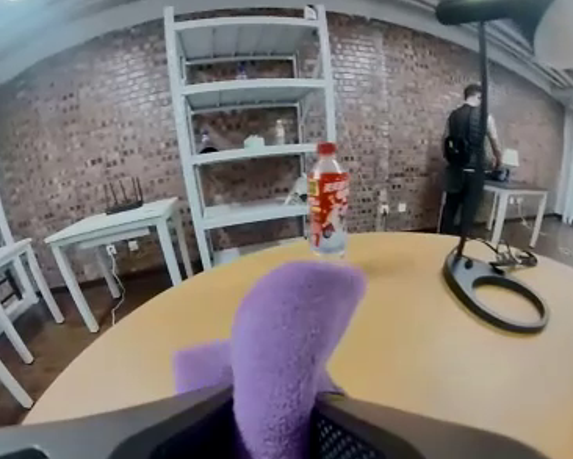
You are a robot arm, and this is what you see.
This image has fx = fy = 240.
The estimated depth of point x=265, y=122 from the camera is 2.109 m.
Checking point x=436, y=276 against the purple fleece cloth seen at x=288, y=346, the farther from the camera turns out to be point x=436, y=276.
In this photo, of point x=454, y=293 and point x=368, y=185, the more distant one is point x=368, y=185.
